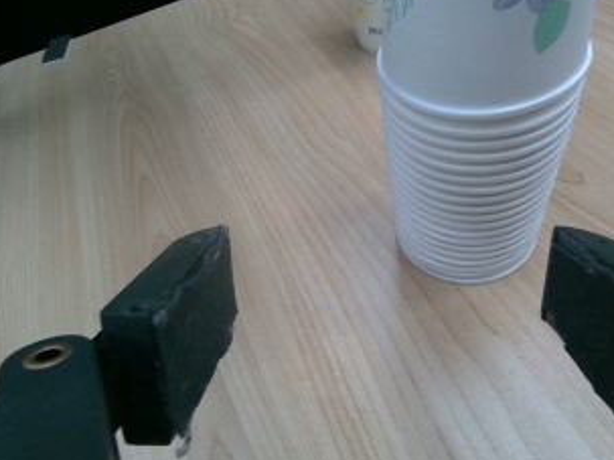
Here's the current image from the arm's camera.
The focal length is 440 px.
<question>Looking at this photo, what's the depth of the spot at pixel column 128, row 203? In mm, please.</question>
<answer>Maybe 296mm.</answer>
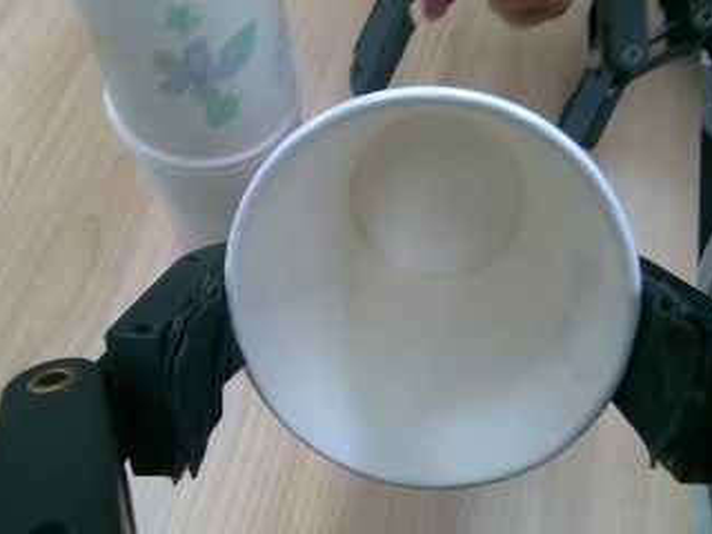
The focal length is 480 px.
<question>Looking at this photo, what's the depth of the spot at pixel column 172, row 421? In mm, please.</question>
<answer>Maybe 72mm.</answer>
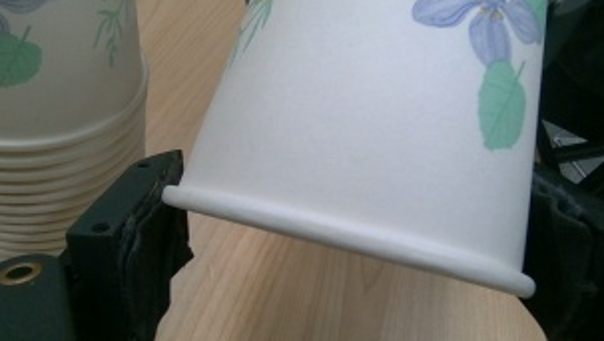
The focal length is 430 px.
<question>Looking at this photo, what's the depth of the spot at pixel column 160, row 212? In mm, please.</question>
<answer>Maybe 81mm.</answer>
